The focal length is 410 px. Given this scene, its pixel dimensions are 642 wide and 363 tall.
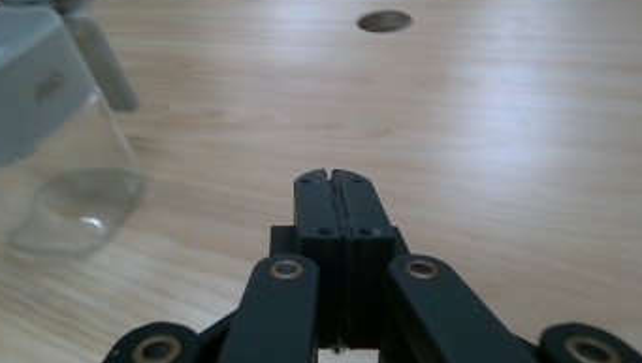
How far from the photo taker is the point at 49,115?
0.554 ft

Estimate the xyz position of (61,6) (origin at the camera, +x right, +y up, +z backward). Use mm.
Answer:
(-127, 85, -191)

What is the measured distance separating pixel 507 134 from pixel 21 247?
0.274 m

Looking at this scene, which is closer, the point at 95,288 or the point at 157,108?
the point at 95,288

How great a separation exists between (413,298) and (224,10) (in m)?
0.446

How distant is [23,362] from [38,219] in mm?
64

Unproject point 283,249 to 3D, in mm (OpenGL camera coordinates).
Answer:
(-8, -15, -91)

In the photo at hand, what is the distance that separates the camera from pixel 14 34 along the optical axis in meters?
0.186

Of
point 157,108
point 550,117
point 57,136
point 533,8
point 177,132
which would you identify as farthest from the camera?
point 533,8

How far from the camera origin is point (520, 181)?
0.217 m

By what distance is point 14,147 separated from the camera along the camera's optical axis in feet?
0.534

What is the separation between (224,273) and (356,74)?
18.9cm

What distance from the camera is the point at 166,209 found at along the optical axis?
22.7 cm

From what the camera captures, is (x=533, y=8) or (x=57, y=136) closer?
(x=57, y=136)

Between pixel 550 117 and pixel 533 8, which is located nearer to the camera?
pixel 550 117

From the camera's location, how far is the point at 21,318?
0.600ft

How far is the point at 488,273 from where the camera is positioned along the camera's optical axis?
180mm

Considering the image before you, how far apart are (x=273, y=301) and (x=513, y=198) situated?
7.02 inches

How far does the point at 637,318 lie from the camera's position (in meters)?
0.161

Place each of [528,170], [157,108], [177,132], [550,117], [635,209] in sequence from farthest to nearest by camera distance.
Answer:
[157,108]
[177,132]
[550,117]
[528,170]
[635,209]

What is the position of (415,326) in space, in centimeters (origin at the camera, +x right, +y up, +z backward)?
(1.4, -2.2, -6.3)

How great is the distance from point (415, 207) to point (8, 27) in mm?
218

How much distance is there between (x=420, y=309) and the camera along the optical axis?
0.207ft
